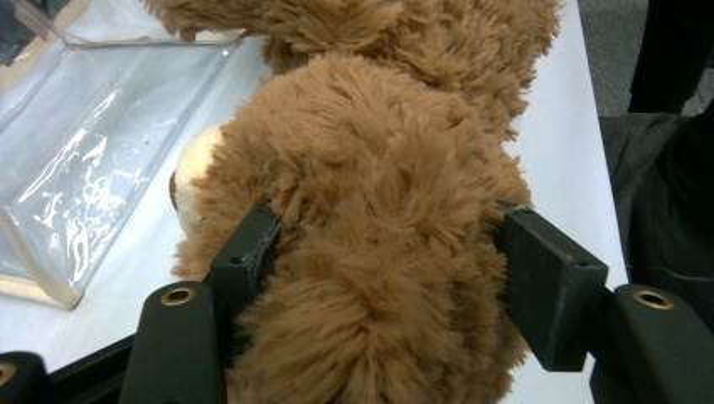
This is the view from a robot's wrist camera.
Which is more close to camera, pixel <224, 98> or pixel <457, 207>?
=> Pixel <457, 207>
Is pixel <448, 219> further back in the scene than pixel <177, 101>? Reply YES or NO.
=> NO
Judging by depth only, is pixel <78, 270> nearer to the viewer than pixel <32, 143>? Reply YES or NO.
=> YES
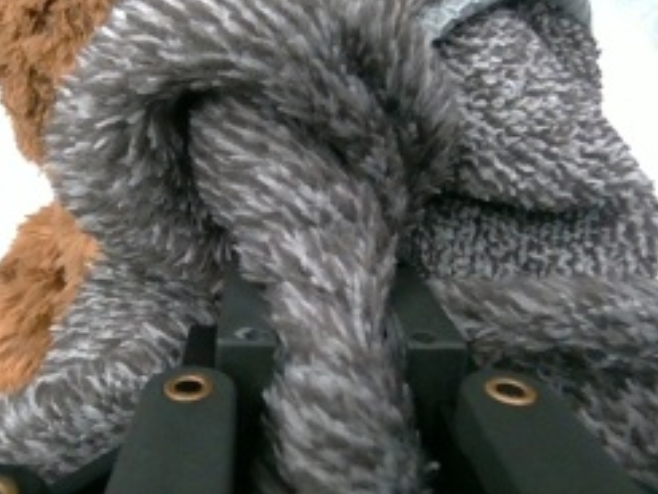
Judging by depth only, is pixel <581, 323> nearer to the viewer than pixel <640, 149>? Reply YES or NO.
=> YES
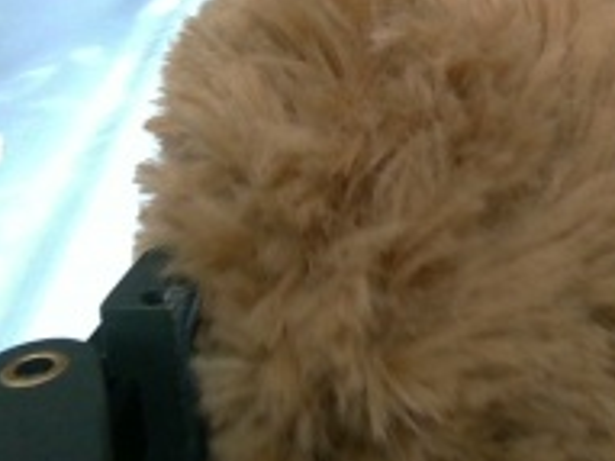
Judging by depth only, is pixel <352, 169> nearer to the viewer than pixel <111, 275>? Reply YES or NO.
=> YES
